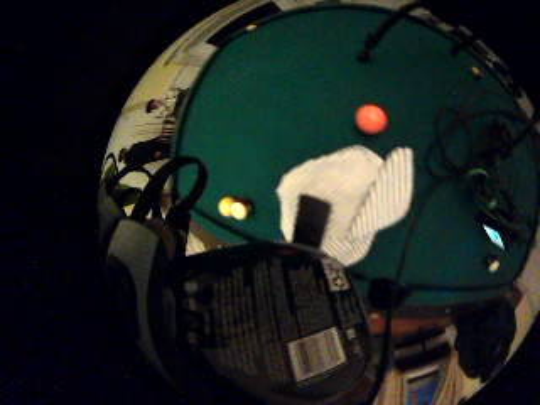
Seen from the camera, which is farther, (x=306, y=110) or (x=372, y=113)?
(x=306, y=110)

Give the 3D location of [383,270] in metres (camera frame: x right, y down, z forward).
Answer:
(0.168, 0.167, 0.294)

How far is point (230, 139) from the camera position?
0.36m

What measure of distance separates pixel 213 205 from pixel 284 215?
0.35 metres

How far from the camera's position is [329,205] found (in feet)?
0.90

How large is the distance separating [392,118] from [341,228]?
10.44 inches

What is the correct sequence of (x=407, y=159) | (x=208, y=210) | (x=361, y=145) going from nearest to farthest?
(x=407, y=159) < (x=361, y=145) < (x=208, y=210)

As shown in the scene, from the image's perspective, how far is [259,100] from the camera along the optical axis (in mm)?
307

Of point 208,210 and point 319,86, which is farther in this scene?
point 208,210

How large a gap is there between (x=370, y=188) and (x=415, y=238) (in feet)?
0.55

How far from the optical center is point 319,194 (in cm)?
29.1

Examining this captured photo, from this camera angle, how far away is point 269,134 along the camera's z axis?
319 mm

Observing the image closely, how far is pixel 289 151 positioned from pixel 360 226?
0.23 meters

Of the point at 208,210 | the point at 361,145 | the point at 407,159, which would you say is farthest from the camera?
the point at 208,210

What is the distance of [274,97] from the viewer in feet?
0.96

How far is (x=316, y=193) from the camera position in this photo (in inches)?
11.53

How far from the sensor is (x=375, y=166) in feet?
0.78

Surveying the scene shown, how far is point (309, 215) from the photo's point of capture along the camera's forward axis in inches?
11.64

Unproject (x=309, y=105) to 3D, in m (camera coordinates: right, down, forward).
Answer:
(-0.016, -0.234, 0.274)

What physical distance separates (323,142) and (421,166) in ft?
0.72

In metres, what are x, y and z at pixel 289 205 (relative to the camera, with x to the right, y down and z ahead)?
(-0.065, 0.002, 0.326)

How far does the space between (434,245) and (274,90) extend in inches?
22.95
